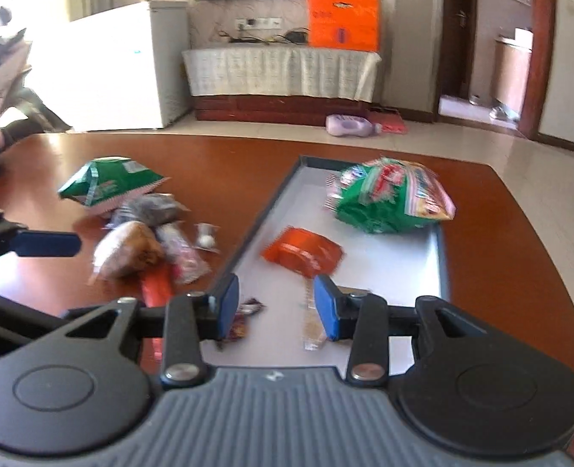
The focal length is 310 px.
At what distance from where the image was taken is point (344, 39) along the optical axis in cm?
154.6

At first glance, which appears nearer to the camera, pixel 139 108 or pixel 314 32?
pixel 314 32

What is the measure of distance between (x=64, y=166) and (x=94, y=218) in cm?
25.3

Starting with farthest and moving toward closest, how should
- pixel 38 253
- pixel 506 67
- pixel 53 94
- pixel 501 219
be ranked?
1. pixel 506 67
2. pixel 53 94
3. pixel 501 219
4. pixel 38 253

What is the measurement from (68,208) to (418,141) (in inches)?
73.40

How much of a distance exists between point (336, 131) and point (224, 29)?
1.180 meters

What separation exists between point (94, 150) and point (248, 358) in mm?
565

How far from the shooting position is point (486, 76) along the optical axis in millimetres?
2743

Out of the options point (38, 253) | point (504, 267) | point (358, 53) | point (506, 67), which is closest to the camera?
point (38, 253)

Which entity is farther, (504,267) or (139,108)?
(139,108)

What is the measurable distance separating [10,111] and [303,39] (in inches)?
73.33

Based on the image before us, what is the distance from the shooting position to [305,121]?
1.909 meters

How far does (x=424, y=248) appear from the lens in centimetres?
31.4

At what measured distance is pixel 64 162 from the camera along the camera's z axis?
51.8 cm

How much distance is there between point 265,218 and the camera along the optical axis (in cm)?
31.4

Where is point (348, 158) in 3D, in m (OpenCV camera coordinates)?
(0.100, -0.119, 0.492)

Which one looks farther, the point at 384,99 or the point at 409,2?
the point at 384,99

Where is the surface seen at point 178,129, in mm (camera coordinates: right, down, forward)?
(-698, -660, 1886)

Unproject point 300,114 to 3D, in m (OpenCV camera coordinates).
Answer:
(0.086, -0.741, 1.883)

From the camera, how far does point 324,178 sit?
0.407 meters

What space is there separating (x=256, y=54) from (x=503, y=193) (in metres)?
1.687

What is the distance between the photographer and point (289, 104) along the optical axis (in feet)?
6.077

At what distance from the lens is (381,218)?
0.317 m
